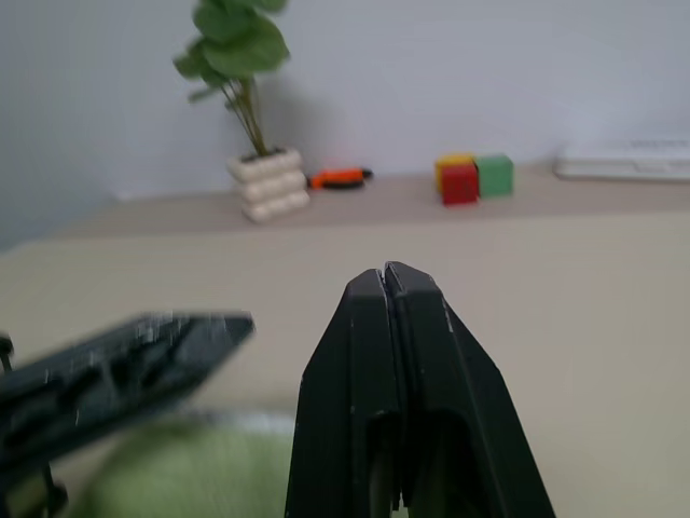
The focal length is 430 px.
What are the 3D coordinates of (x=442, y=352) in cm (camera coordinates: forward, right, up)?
(6.4, 1.5, -1.4)

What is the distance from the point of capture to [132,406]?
0.359 feet

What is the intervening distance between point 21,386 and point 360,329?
9.2 cm

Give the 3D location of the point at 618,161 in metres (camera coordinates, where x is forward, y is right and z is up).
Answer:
(0.459, 0.303, 0.105)

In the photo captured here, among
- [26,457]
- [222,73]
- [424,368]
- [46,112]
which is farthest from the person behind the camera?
[46,112]

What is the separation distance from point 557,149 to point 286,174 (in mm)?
361

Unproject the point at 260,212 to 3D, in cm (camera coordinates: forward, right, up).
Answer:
(55.5, -10.5, 6.0)

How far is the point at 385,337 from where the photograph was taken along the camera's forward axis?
68 millimetres

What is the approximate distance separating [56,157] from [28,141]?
2.45 inches

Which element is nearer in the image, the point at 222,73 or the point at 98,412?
the point at 98,412

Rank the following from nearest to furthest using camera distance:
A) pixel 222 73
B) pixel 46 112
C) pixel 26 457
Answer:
pixel 26 457 → pixel 222 73 → pixel 46 112

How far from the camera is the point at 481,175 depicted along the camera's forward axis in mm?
484

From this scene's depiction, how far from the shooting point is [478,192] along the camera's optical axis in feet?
1.599

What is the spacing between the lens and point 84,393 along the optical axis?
107 millimetres

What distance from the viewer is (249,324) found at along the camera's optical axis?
0.419 ft

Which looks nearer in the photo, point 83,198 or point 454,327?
point 454,327

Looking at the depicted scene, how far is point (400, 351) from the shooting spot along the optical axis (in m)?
0.069

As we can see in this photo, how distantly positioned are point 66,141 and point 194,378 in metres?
0.859

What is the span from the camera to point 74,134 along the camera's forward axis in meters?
0.776

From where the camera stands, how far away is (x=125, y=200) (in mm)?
805

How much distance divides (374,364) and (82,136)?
89.0 centimetres

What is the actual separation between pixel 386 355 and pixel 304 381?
13 mm
